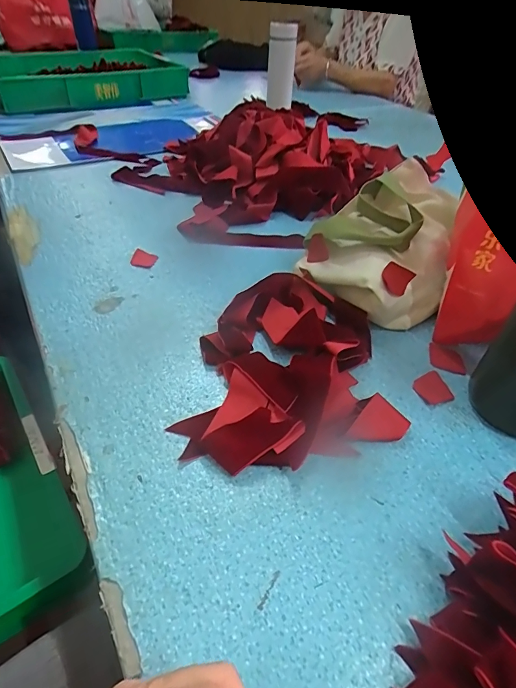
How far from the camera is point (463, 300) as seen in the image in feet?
1.307

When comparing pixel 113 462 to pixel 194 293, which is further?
pixel 194 293

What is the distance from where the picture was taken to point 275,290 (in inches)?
17.83

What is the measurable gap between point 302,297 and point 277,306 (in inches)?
1.49

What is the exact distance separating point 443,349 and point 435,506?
18.6cm

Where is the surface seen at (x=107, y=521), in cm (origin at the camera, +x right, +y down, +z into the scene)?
(-10.7, 12.7, 28.3)

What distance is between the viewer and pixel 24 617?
0.429 meters

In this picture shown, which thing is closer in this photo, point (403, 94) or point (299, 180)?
point (299, 180)

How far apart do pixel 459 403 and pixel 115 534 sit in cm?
31.9

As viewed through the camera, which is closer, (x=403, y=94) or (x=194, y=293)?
(x=194, y=293)

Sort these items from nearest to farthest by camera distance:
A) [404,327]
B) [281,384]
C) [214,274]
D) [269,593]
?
[269,593]
[281,384]
[404,327]
[214,274]

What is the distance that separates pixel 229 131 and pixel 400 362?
2.074ft

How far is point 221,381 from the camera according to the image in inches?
15.20

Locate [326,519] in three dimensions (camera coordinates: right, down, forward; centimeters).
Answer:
(5.0, 13.0, 29.3)

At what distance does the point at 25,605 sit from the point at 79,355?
281 millimetres

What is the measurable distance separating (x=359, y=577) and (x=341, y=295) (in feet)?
0.983

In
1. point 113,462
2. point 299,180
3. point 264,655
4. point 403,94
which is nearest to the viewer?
point 264,655

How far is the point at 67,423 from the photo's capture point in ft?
1.113

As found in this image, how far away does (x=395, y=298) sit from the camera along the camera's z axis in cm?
42.9

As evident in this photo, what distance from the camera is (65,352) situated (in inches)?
16.04

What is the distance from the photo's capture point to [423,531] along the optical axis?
290mm

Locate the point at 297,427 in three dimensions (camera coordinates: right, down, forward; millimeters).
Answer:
(33, 69, 328)

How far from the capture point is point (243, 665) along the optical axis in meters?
0.229
